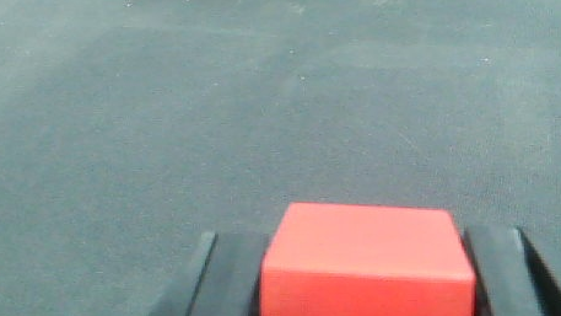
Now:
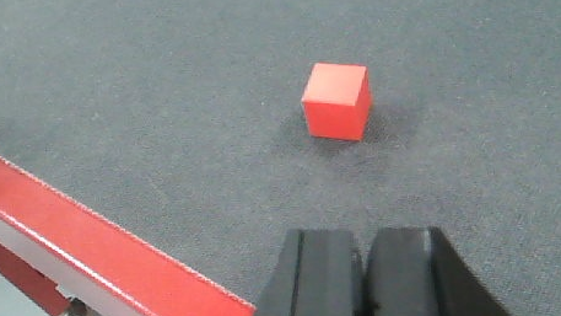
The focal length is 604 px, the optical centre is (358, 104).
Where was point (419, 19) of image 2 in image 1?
[223, 159]
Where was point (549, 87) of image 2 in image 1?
[326, 195]
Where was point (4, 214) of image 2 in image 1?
out of view
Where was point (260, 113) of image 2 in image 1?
[82, 251]
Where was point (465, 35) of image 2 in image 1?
[261, 166]
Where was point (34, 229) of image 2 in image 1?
out of view
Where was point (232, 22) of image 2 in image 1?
[55, 182]
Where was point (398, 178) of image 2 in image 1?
hidden
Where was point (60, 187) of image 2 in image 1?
out of view
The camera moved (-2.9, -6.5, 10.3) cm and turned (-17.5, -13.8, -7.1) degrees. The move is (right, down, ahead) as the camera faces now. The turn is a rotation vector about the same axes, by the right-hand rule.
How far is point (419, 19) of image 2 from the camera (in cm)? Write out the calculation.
Match in image 1: (223, 159)
Lens distortion: small
With the camera's turn undone = (223, 159) rotated by (17.5, 13.8, 7.1) degrees = (376, -35)
Disparity in y = -35 - 19 = -54 px
Pixels from centre = -35 - 104 = -139 px
Depth = (focal length * move down - pixels from centre * move ahead) / disparity = (604 * (-6.5) - (-139) * 10.3) / (-54) = (-3926 - (-1431.7)) / (-54) = -2494.3 / (-54) = 46.2 cm
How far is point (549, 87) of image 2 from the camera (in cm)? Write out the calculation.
Match in image 1: (326, 195)
Lens distortion: small
With the camera's turn undone = (326, 195) rotated by (17.5, 13.8, 7.1) degrees = (474, 13)
Disparity in x = 474 - 549 = -75 px
Pixels from centre = 474 - 358 = 116 px
Depth = (focal length * move right - pixels from centre * move ahead) / disparity = (604 * (-2.9) - 116 * 10.3) / (-75) = (-1751.6 - 1194.8) / (-75) = -2946.4 / (-75) = 39.3 cm
